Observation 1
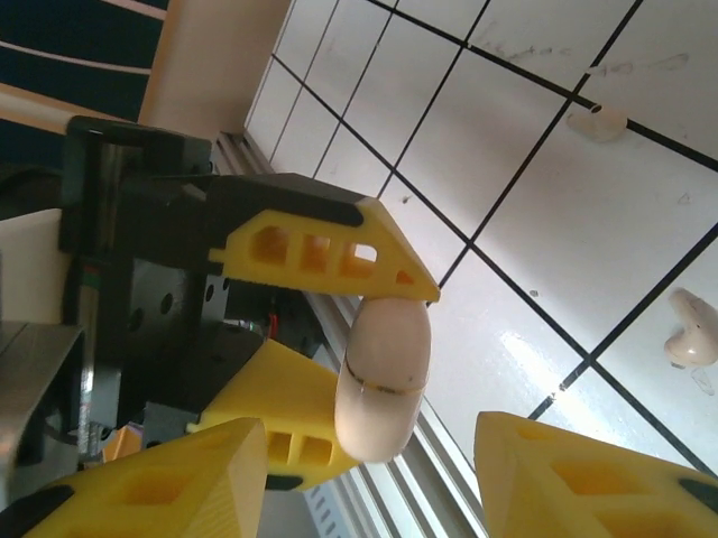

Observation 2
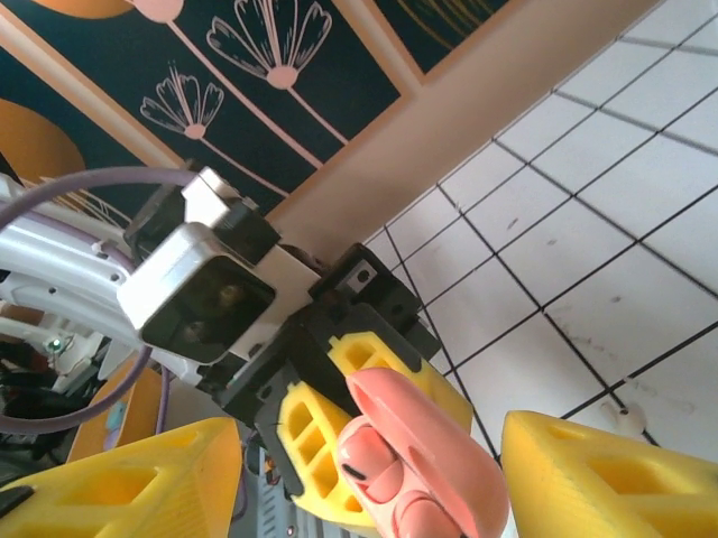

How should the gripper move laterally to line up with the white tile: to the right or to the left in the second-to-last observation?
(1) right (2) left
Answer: (1) right
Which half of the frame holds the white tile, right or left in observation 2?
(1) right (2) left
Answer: (1) right
